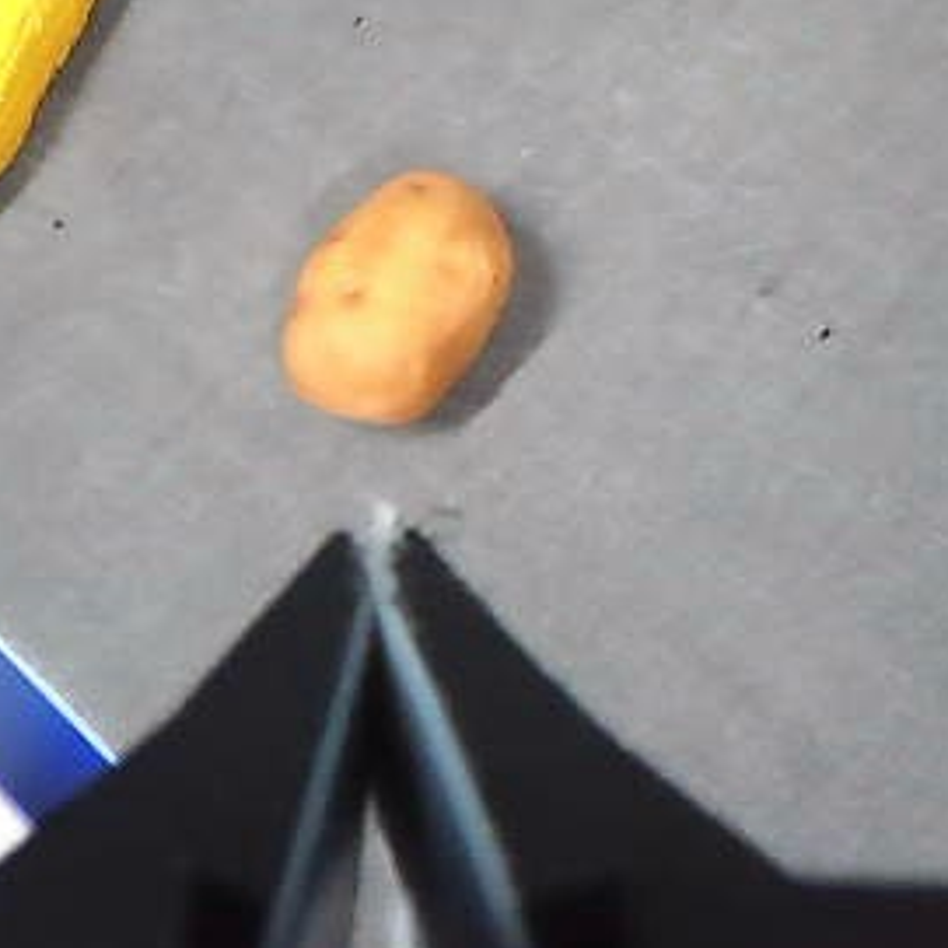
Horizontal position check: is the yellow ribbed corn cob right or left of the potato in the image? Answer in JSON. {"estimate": "left"}
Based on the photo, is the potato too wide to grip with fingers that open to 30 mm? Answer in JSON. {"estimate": true}
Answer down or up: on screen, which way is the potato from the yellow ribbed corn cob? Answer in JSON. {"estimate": "down"}
